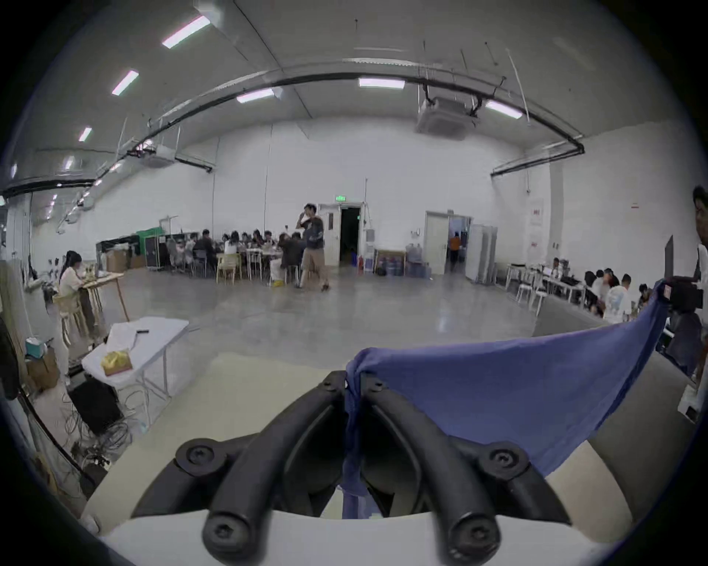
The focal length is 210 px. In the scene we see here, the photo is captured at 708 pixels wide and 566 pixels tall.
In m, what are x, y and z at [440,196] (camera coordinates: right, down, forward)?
(2.918, -2.956, 6.299)

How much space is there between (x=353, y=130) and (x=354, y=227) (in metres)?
3.431

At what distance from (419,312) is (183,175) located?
10277 mm

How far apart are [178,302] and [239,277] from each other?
1995 mm

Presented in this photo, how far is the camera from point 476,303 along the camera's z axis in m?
4.144

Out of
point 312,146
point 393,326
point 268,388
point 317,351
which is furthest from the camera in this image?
point 312,146

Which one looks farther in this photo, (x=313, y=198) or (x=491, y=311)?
(x=313, y=198)

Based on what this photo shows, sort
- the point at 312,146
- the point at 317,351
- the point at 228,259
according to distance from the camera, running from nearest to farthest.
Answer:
the point at 317,351 → the point at 228,259 → the point at 312,146

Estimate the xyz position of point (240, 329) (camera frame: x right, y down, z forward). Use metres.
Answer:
(-1.515, 0.613, 2.495)

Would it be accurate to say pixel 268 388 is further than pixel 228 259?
No

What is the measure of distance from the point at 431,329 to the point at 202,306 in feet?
12.519

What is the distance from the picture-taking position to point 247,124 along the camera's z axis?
559.6cm

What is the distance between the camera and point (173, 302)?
3027 millimetres

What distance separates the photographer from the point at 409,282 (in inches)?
226.18

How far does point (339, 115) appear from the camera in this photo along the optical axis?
5.685 m

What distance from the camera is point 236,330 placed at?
2.467 m

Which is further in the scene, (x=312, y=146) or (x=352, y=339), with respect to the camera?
(x=312, y=146)

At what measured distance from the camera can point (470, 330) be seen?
9.560 ft

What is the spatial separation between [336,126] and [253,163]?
318.4cm

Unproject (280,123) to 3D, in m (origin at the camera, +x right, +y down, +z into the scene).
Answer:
(-2.642, -5.784, 5.803)

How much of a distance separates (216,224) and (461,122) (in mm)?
8265

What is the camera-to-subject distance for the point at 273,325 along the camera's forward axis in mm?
2743

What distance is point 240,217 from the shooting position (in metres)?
6.702
